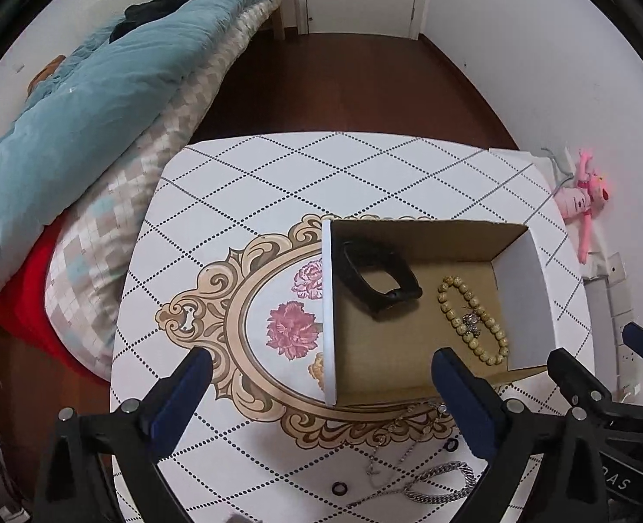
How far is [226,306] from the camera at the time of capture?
22.7 cm

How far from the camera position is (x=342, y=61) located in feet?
4.066

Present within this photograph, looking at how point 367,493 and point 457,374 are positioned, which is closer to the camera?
point 457,374

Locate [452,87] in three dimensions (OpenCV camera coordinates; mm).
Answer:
(748, -1010, 1155)

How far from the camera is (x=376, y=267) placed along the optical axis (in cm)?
23.5

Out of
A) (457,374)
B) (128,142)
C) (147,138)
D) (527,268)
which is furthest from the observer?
(147,138)

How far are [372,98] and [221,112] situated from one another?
27.67 inches

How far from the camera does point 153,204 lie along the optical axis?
0.909 ft

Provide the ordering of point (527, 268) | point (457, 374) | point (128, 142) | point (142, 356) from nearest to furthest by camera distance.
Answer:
1. point (457, 374)
2. point (527, 268)
3. point (142, 356)
4. point (128, 142)

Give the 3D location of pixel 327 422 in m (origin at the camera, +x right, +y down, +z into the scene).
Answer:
(0.005, 0.129, 0.186)

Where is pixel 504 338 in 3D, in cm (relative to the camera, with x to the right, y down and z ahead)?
(17.2, 7.0, 19.9)

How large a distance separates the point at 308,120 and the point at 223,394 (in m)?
1.042

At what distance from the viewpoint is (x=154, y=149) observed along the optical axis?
328 mm

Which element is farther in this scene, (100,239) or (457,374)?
(100,239)

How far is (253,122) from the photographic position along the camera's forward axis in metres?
0.987

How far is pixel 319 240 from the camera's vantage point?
0.826ft

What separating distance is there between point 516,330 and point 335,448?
0.190 m

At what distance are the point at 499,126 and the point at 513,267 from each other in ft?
3.835

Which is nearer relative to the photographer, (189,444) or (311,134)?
(189,444)

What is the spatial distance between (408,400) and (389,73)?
1576mm

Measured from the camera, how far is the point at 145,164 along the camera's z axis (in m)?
0.313

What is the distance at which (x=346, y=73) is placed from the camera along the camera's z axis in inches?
45.96

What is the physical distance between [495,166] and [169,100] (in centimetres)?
54.3
